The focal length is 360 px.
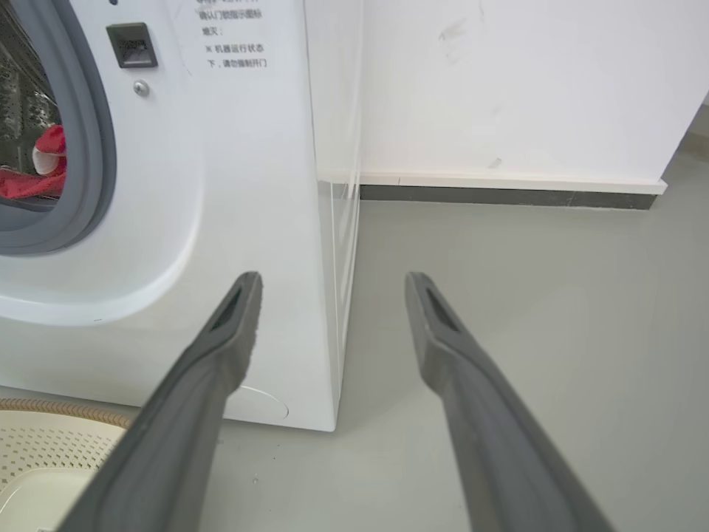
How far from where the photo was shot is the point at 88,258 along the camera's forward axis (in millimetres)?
316

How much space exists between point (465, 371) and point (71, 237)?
346 mm

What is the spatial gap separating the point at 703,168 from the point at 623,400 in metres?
0.86

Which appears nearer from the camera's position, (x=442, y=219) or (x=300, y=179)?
(x=300, y=179)

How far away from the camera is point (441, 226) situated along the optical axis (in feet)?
2.81

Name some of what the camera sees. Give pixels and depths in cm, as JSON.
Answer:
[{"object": "washing machine", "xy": [227, 148], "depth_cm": 20.8}, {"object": "white wall", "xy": [522, 89], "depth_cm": 72.9}]

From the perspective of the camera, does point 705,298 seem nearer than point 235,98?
No

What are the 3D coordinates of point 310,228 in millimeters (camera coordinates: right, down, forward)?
(-30, -26, 246)

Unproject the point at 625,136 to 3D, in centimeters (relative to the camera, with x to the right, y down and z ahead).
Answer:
(56.0, -26.8, 77.3)

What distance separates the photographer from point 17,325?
0.37 m

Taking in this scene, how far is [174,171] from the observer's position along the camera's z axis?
0.24 metres

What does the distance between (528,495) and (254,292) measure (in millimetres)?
76

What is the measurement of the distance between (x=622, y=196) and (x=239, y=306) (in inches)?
40.24

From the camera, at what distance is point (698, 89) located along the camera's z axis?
0.69m

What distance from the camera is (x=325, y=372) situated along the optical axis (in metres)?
0.38

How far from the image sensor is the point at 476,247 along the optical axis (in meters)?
0.81

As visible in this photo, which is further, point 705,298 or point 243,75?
point 705,298

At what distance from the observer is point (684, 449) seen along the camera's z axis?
1.654 ft
